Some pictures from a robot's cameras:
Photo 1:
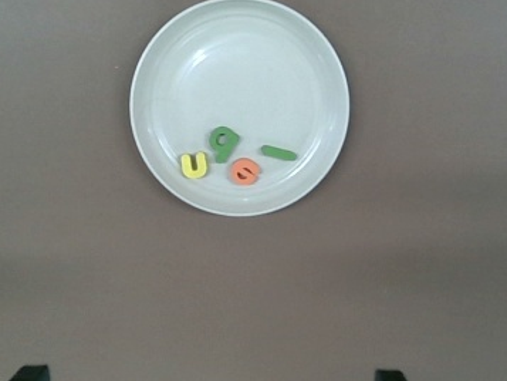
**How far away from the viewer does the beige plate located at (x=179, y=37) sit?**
About 495 mm

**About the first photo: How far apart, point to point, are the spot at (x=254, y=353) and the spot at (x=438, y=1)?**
About 389 mm

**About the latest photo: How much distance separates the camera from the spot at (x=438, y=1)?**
About 497 mm

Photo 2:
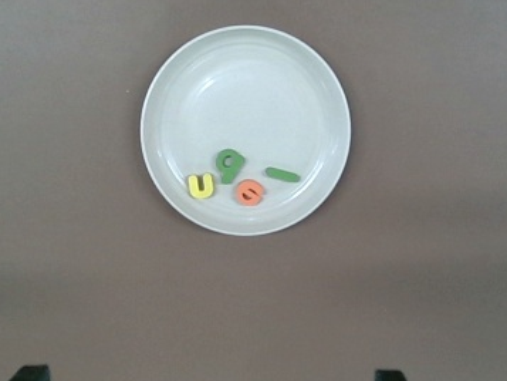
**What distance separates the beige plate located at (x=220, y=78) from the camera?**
About 528 mm

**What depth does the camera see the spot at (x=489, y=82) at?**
About 533 mm

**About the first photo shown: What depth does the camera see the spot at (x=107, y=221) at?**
About 544 mm

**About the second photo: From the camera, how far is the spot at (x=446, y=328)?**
About 580 mm

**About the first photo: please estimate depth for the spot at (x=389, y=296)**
About 562 mm

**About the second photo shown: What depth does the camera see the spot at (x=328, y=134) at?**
About 532 mm

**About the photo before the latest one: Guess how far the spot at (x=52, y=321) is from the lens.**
About 568 mm

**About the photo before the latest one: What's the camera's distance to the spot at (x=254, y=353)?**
About 577 mm

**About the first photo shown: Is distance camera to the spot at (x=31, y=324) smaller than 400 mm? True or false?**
False

